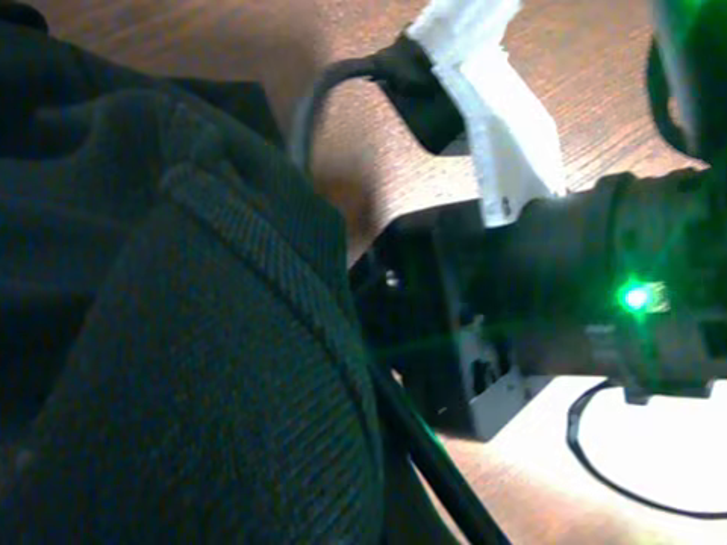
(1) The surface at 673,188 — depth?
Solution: 11.8 cm
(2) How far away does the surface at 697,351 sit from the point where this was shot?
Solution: 11.7 cm
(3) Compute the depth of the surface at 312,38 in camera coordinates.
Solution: 22.6 cm
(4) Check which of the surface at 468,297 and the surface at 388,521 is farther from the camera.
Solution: The surface at 468,297
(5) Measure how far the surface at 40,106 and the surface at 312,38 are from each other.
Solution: 11.6 cm
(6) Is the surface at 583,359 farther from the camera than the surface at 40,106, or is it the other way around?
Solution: The surface at 40,106
